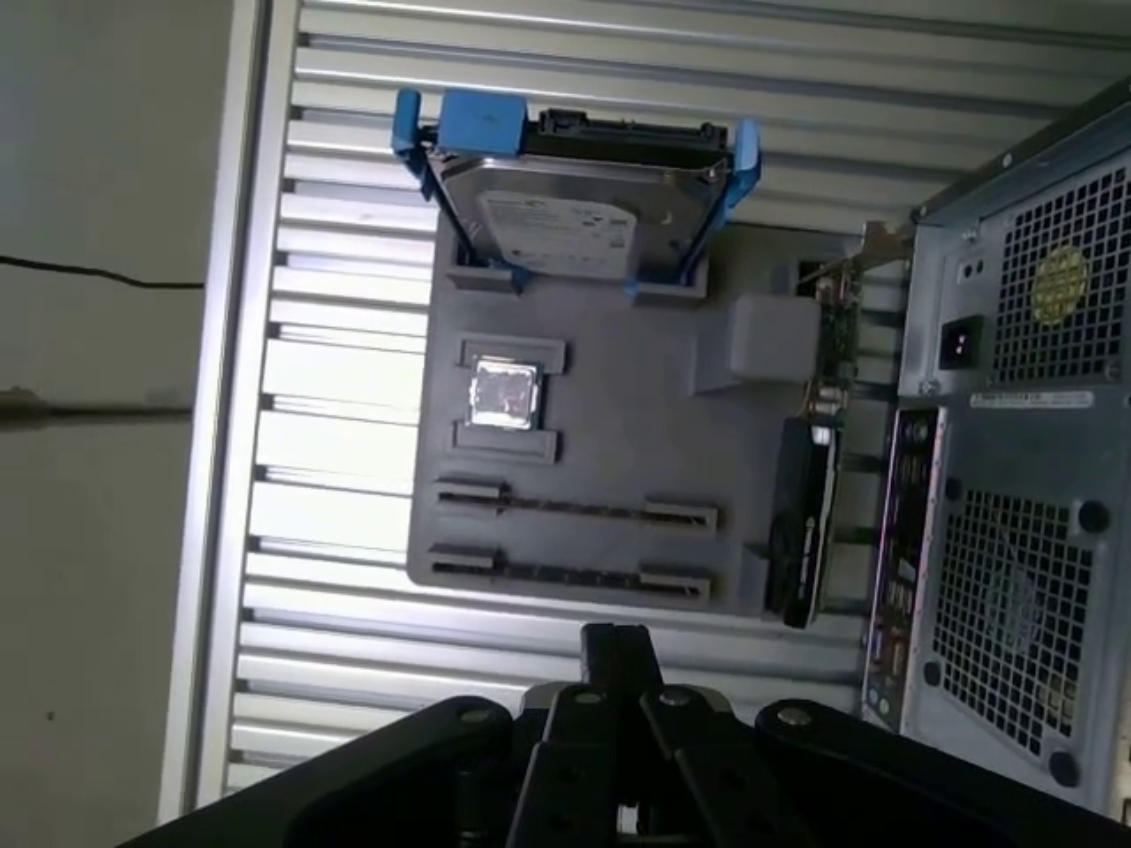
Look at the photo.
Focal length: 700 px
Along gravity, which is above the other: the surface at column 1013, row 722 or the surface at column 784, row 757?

The surface at column 784, row 757.

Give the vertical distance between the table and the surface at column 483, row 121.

Roughly 15.8 centimeters.

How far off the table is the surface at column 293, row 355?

Roughly 0.0 centimeters.

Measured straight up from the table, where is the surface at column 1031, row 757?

Roughly 13.5 centimeters.

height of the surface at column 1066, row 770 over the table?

Roughly 15.2 centimeters.

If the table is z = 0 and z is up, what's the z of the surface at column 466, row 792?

Roughly 27.8 centimeters.

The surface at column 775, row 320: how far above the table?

Roughly 14.3 centimeters.

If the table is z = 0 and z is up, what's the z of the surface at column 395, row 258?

Roughly 0.0 centimeters.

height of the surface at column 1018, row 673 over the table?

Roughly 12.3 centimeters.

